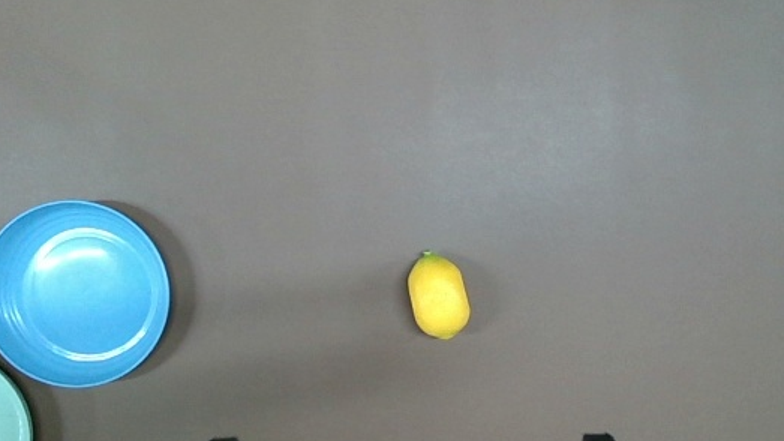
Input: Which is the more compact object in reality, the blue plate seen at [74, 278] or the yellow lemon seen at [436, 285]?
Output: the yellow lemon
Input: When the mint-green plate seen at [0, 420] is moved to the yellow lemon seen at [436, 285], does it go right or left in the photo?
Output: right
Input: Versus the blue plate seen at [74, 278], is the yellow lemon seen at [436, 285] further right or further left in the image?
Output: right
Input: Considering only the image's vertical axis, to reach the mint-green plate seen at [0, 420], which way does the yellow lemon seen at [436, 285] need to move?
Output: down
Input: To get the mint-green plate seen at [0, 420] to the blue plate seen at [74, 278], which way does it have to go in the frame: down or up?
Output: up
